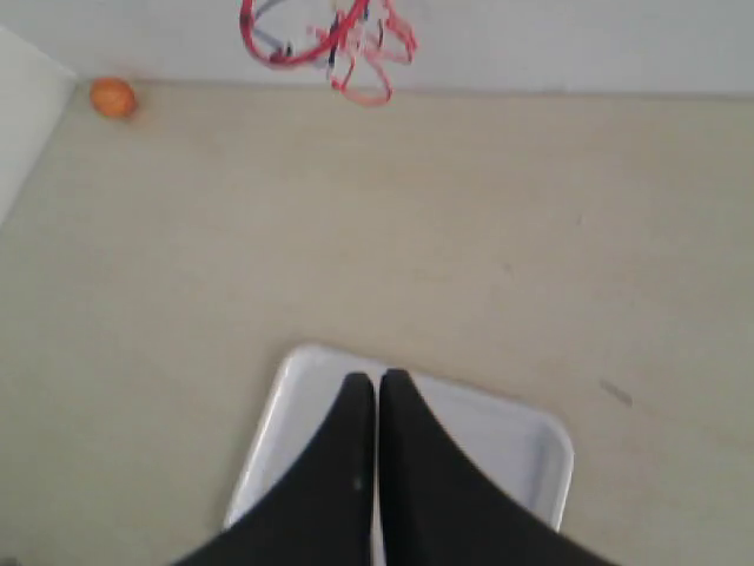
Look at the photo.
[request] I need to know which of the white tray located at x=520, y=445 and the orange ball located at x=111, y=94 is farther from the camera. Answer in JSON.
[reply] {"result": "orange ball"}
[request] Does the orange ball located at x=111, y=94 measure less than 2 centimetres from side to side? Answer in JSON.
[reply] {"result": false}
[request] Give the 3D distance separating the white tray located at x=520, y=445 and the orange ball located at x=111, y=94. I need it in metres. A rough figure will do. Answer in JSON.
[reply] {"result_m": 0.73}
